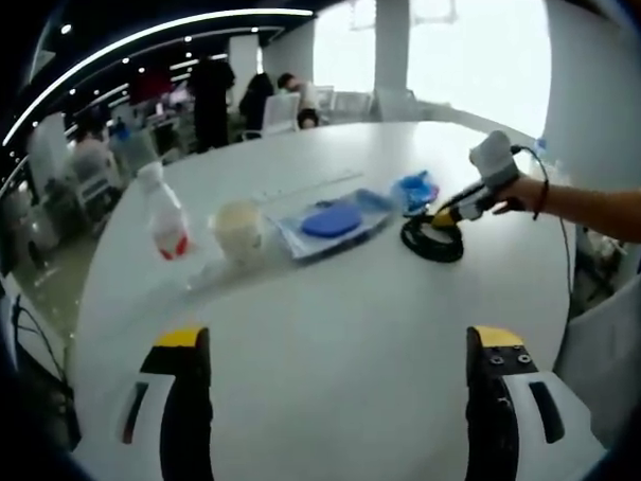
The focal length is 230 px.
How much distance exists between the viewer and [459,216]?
1.037 ft

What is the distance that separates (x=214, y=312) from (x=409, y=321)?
237 mm

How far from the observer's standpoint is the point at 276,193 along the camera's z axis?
1.594 feet

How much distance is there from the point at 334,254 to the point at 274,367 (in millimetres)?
180

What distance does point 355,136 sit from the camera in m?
0.902

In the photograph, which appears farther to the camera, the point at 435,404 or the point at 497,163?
the point at 497,163

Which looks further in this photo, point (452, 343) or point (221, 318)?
point (221, 318)

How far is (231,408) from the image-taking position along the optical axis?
0.161m

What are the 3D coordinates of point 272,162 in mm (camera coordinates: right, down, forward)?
(-149, -238, 652)

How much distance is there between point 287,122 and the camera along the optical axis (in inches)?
79.62

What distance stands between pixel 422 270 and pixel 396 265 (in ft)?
0.125

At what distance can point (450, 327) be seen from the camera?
218mm

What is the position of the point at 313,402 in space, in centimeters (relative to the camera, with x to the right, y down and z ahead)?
(-1.0, 15.1, 17.1)

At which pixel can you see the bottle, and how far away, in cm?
[163, 214], 20.9 cm

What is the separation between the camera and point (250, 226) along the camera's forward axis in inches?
10.48

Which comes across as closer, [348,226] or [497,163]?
[497,163]

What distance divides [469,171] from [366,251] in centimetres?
57.4

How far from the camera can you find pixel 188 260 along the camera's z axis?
325 mm
